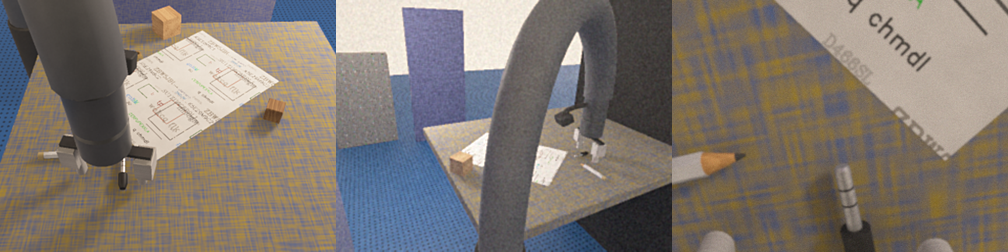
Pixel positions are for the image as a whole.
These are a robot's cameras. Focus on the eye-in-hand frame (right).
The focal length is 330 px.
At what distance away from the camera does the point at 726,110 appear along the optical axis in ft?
0.42

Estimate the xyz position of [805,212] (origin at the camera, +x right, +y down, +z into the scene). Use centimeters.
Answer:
(-1.6, 3.8, 14.4)

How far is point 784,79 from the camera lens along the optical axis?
0.410 feet

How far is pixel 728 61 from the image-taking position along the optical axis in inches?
4.78

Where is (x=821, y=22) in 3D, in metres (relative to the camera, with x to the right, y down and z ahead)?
(-0.007, -0.036, 0.120)

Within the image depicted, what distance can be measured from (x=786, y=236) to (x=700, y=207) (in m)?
0.04

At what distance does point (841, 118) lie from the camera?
0.432 feet

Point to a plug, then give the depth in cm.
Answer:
(855,229), 13.7 cm

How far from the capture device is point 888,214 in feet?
0.48

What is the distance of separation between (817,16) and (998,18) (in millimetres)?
63

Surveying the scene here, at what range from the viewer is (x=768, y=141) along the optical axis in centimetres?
13.2

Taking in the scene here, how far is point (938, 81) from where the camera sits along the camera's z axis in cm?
13.0

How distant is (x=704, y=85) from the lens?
4.85 inches

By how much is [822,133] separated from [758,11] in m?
0.05
